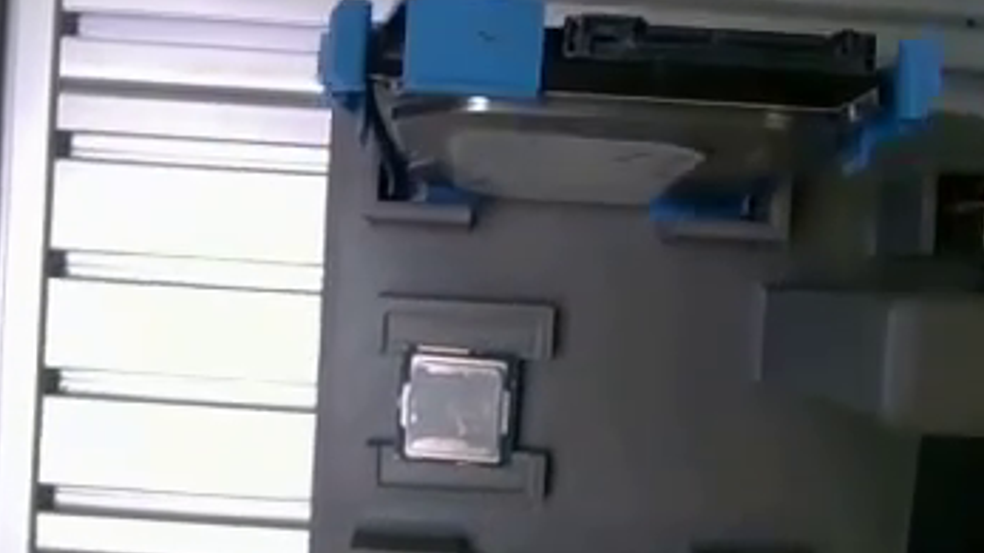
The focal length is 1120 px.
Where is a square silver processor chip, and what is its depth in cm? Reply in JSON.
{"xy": [457, 392], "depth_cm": 35.3}
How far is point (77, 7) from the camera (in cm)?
36.6
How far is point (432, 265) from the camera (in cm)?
36.1
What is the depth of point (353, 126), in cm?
36.2
